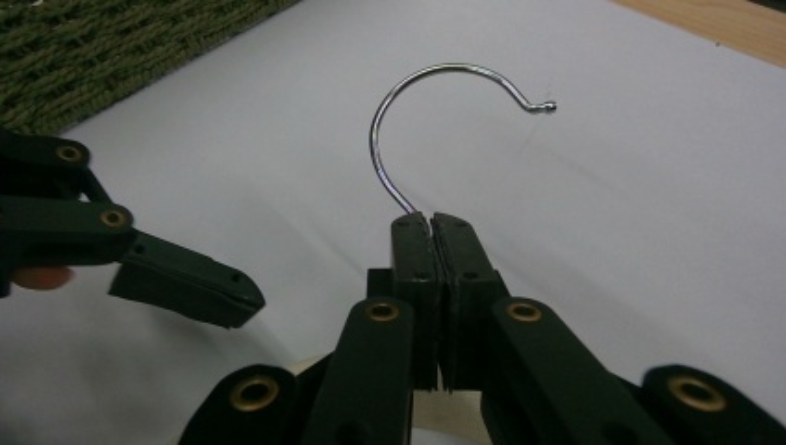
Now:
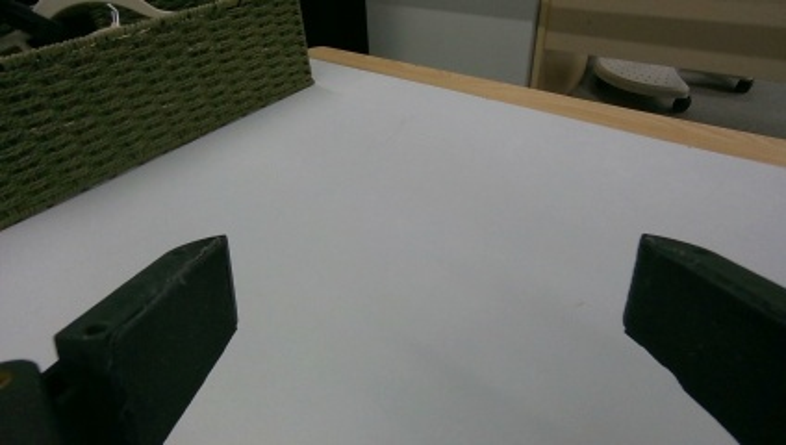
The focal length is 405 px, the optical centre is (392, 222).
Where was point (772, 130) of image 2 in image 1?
out of view
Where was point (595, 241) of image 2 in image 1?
out of view
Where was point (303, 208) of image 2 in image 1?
hidden
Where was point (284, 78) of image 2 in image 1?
out of view
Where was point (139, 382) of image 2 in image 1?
on the gripper
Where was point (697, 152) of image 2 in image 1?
out of view
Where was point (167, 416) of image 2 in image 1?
on the gripper
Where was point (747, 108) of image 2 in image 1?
out of view
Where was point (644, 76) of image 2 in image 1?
out of view
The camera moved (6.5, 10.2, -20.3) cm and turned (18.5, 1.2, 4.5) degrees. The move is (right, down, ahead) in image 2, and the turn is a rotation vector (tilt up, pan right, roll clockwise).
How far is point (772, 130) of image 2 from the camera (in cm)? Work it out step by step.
In image 1: out of view, so can't triangulate
Estimated depth ≈ 144.4 cm
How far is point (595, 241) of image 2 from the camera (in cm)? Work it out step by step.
In image 1: out of view, so can't triangulate
Estimated depth ≈ 27.1 cm
